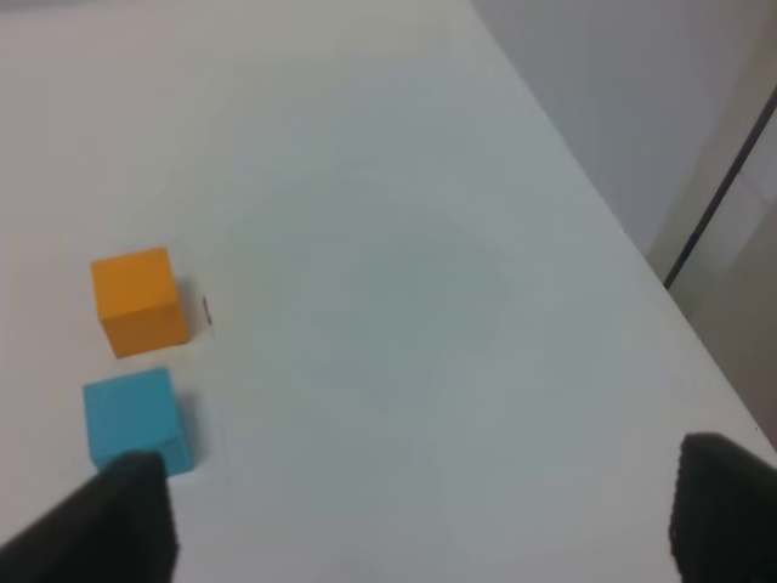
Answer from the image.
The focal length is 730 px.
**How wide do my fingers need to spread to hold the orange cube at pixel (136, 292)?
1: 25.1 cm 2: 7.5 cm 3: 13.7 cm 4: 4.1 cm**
4

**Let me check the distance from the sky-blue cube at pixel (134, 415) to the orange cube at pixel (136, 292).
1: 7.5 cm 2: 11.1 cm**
1

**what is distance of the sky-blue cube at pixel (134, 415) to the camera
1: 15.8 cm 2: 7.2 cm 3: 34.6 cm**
3

